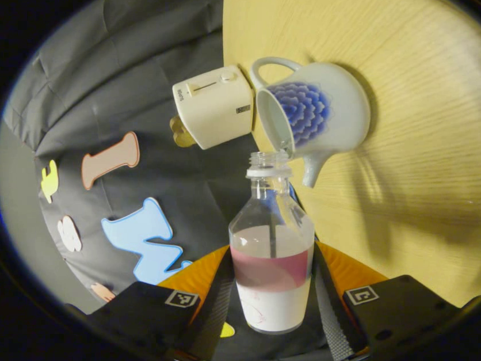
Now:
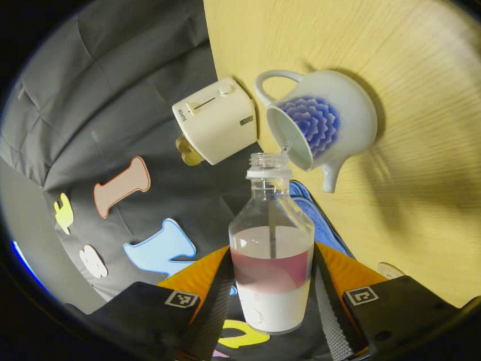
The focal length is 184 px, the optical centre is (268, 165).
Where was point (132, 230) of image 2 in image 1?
[113, 205]
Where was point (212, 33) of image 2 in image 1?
[226, 23]
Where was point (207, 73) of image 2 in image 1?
[214, 59]
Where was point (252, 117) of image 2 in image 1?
[250, 107]
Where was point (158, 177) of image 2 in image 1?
[147, 154]
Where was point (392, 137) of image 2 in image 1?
[384, 138]
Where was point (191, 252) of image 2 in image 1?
[168, 235]
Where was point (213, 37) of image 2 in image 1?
[227, 26]
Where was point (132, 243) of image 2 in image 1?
[110, 218]
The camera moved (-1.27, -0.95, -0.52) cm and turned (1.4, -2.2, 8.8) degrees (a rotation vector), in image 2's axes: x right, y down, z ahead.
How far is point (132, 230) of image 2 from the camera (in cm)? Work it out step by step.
Same point in image 1: (113, 205)
Lens distortion: too large to triangulate
Depth ~ 49.5 cm
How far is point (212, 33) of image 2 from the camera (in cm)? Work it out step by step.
Same point in image 1: (226, 23)
Lens distortion: too large to triangulate
Depth ~ 32.9 cm
